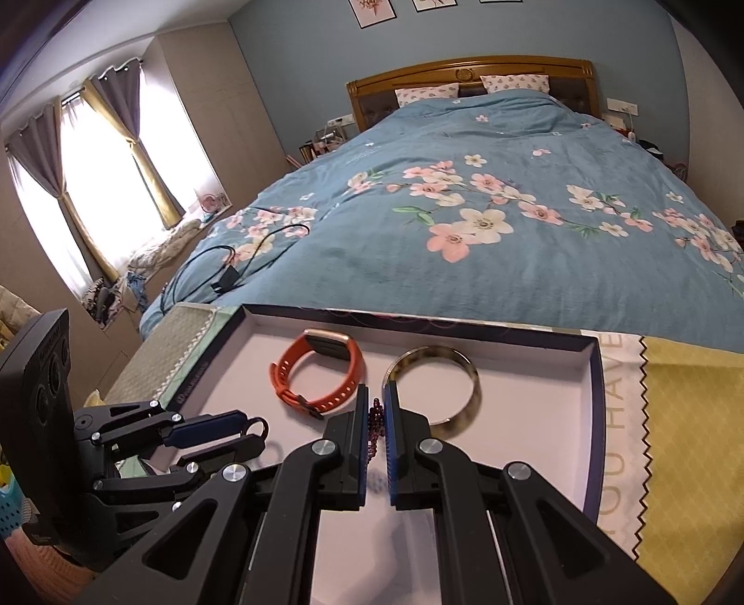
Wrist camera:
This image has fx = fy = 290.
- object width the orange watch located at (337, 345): 6.3 centimeters.
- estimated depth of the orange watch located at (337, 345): 20.3 centimeters.
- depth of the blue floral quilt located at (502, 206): 43.7 centimeters.
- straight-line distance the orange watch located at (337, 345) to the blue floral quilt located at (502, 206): 40.9 centimeters.
